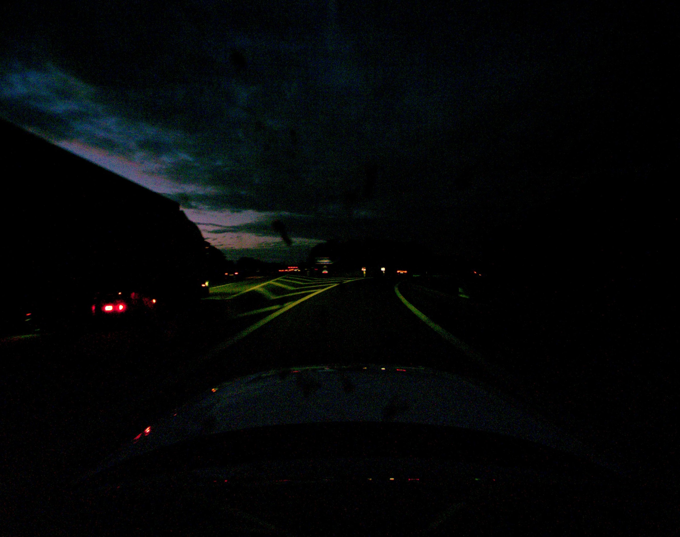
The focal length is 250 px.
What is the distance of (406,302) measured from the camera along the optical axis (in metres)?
11.4

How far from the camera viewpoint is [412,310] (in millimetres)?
9058

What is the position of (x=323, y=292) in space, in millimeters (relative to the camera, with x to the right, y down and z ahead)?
(-1238, 1447, 14651)

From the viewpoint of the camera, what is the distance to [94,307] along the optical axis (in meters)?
5.80

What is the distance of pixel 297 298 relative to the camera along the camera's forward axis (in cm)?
1173

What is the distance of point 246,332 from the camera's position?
5.81m

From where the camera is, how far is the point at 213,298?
1315cm

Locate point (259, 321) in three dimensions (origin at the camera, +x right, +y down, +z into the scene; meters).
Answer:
(-2.36, 1.49, 7.00)

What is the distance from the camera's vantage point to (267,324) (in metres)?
6.71

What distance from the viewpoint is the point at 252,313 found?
8.34 meters

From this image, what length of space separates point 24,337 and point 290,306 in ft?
20.8

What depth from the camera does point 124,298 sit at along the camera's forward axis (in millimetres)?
7035

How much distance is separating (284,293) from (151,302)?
21.2 ft

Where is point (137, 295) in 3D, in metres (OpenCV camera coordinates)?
(-6.13, 0.84, 7.51)
